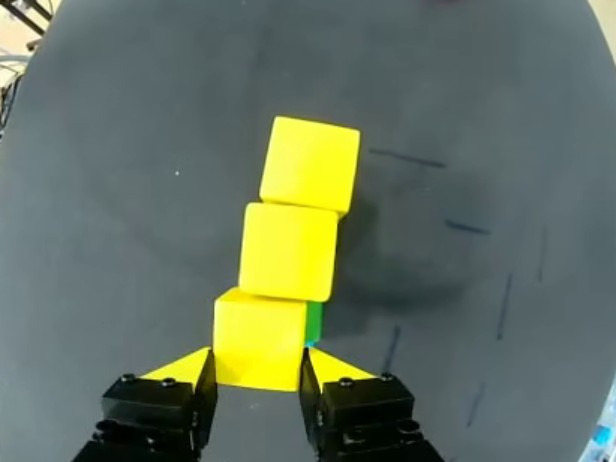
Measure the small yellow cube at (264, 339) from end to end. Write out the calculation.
True span ≈ 2.8 cm
Edge pixels: (213, 335), (301, 343)
Span in pixels = √((301 − 213)² + (343 − 335)²) = 88 px
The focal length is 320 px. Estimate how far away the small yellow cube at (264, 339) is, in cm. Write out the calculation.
Distance from the camera = focal length × true span / span in pixels = 320 × 2.8 / 88 = 10.2 cm
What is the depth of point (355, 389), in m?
0.072
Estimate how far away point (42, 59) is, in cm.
22.9
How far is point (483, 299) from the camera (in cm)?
17.5
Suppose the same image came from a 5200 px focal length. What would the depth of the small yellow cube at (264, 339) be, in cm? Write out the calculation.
Distance from the camera = focal length × true span / span in pixels = 5200 × 2.8 / 88 = 165.5 cm
